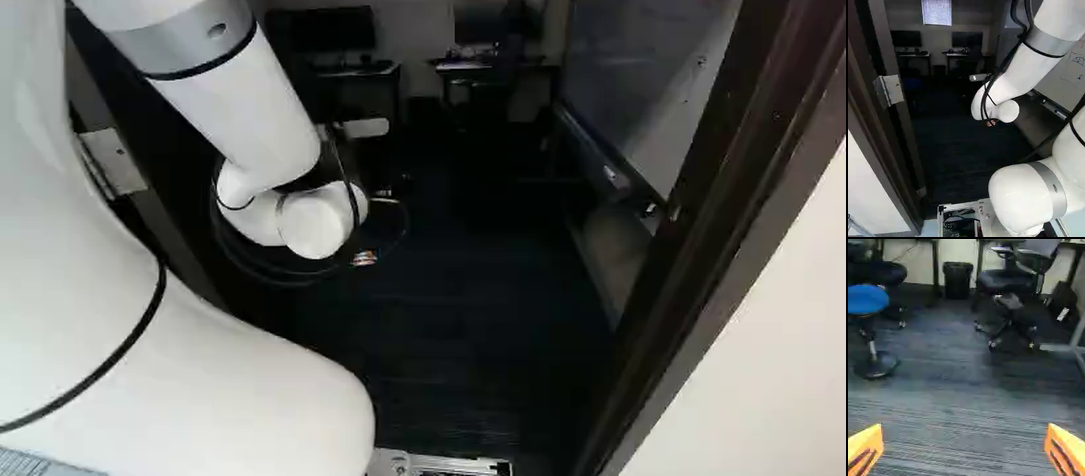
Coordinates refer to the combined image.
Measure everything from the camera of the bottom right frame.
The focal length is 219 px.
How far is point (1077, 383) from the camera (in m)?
1.654
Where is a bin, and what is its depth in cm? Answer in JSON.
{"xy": [957, 279], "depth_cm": 277.8}
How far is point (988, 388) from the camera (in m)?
1.576
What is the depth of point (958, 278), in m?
2.771
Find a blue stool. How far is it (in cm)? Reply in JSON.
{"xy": [860, 299], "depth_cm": 131.3}
